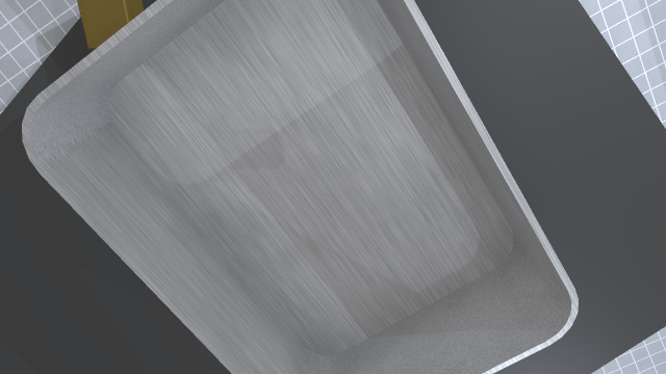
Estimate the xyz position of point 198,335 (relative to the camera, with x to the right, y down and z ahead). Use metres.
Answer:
(-0.065, 0.072, 0.215)

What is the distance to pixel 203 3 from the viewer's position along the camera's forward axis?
0.660 ft

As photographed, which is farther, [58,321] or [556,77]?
[58,321]

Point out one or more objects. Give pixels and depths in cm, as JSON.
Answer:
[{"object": "block", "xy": [106, 18], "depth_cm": 21.1}, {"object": "bin", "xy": [304, 188], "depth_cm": 26.4}]

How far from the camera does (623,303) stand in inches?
11.79

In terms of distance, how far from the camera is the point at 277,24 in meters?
0.232

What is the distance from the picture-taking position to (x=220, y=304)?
242mm

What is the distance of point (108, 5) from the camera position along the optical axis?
209 mm

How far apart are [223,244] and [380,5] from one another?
0.166m

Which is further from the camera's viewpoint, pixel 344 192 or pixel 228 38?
pixel 344 192

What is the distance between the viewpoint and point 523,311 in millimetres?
243

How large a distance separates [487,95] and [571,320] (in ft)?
0.410

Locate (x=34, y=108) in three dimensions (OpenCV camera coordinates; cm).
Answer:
(-11.8, -3.1, 17.6)

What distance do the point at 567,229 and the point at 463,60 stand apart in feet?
0.419

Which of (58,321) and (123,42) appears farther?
(58,321)

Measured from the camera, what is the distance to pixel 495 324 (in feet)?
0.810

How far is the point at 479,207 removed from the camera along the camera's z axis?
27.0 centimetres

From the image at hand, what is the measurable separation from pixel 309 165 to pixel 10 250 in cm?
19.7
